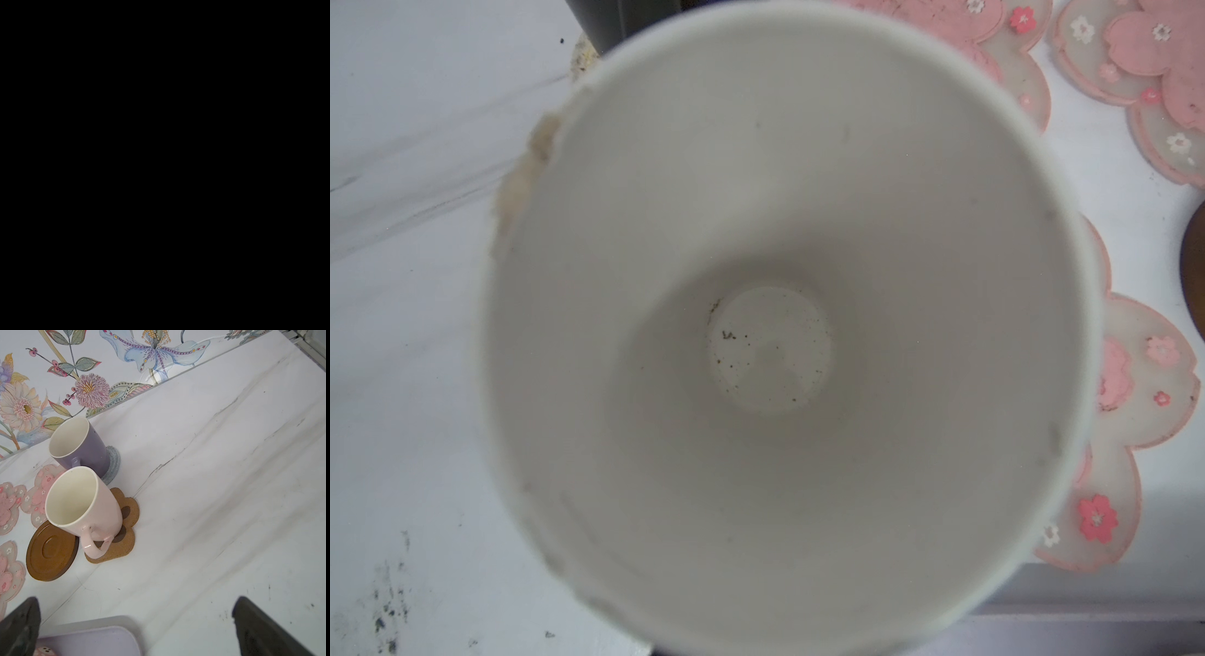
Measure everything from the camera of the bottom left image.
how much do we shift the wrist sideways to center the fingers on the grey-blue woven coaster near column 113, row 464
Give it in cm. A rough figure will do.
It comes to 4 cm to the left.
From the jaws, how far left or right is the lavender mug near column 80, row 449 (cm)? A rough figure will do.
8 cm to the left or so.
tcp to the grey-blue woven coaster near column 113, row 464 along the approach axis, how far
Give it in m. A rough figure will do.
Approximately 0.32 m.
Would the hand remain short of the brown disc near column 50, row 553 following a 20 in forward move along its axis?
no
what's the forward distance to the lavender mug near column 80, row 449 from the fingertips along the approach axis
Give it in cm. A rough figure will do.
Looks like 26 cm.
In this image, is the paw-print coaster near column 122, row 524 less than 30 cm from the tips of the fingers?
yes
